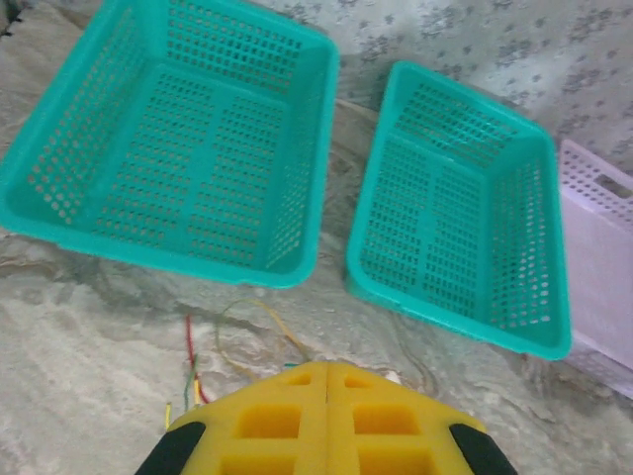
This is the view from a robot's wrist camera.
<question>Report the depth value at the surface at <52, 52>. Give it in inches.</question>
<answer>19 inches</answer>
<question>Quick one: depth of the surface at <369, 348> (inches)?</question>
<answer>17 inches</answer>
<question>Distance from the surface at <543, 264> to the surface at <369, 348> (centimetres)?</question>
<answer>24 centimetres</answer>
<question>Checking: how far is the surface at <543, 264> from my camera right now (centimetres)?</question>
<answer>47 centimetres</answer>
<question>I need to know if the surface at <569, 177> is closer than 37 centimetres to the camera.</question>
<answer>no</answer>
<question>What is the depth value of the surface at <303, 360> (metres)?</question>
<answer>0.41 metres</answer>
